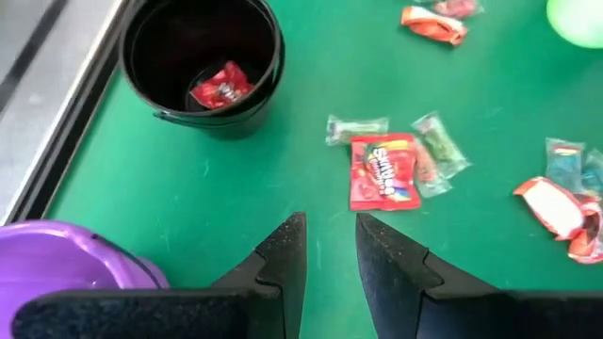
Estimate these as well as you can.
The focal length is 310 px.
Prompt: Answer true or false: the orange-red candy packet near (443, 28) is to the left of the purple cup near (57, 258).
Response: false

Prompt: Would an on-camera flash light the purple cup near (57, 258) less strongly than the orange-red candy packet near (443, 28)?
Response: no

Prompt: If you crop this photo a little at a time from the bottom edge, which of the purple cup near (57, 258) or the red candy packet near (383, 158) gets cut off first?
Response: the purple cup

Prompt: Suppose another picture is butted against this photo's right edge. Is the orange-red candy packet near (443, 28) nearer that shared border than the opposite edge?
Response: yes

Prompt: To start with the leftmost of the two items in the image, which should the arm pick up, the purple cup near (57, 258) or the red candy packet near (383, 158)?
Response: the purple cup

